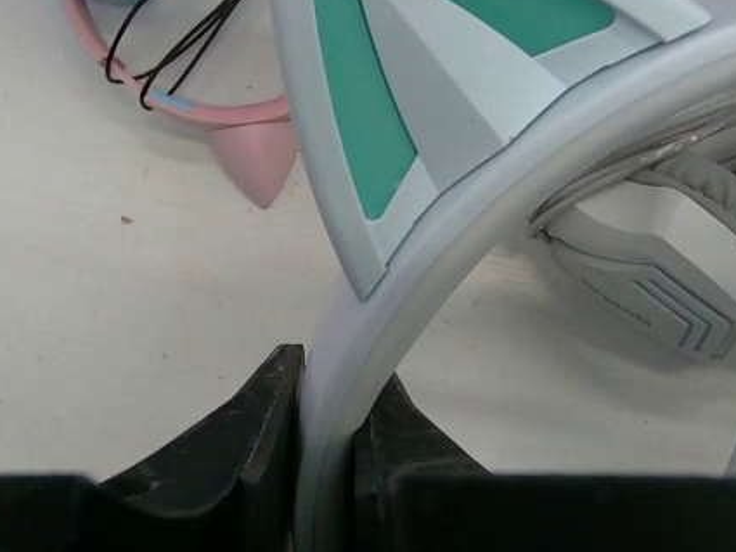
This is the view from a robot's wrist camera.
the cat-ear point at pixel (414, 59) depth (from camera): 8.2cm
the point at (236, 199) distance from lens: 37.8cm
dist the point at (71, 405) to the cat-ear point at pixel (414, 59): 35.4cm
viewer distance to the point at (71, 405): 37.6cm
nearer the camera, the point at (9, 378) or the point at (594, 179): the point at (594, 179)
camera depth of the point at (480, 147): 8.4cm
